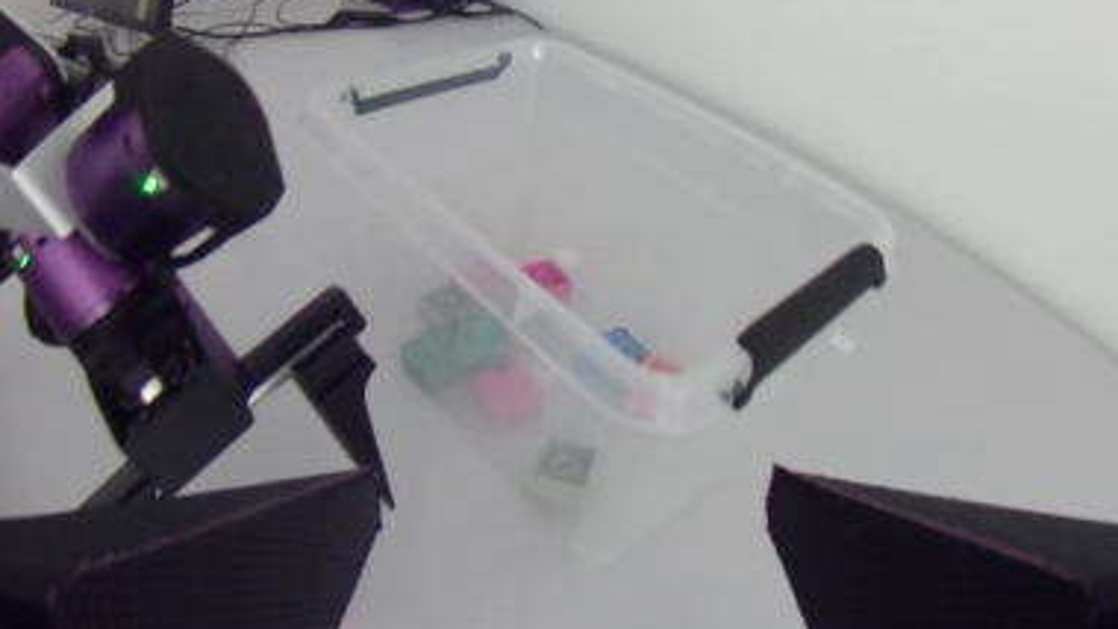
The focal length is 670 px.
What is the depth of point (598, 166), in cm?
43.4
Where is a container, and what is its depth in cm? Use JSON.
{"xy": [625, 271], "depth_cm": 45.1}
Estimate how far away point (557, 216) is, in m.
0.479
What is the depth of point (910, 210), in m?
0.691
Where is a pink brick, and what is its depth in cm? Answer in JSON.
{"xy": [507, 392], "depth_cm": 31.8}
